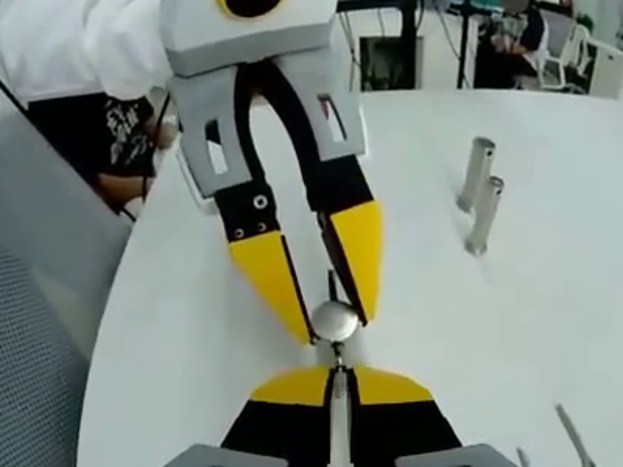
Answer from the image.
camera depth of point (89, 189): 10.4 inches.
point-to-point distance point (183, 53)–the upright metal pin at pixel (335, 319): 5.0 inches.
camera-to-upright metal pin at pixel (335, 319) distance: 5.1 inches.
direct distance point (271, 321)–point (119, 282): 5.6 inches.
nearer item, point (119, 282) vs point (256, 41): Point (256, 41).
